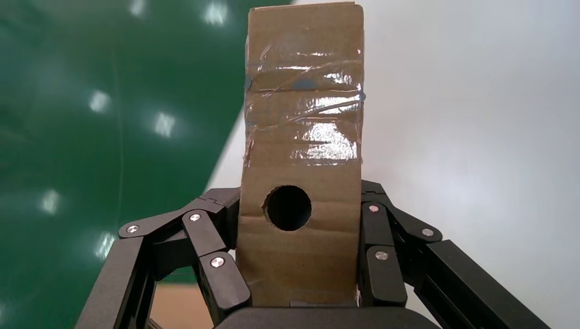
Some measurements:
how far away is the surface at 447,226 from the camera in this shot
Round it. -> Around 43 centimeters
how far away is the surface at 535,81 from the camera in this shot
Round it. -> Around 43 centimeters
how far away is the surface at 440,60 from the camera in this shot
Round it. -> Around 47 centimeters
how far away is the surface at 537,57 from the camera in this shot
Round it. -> Around 43 centimeters
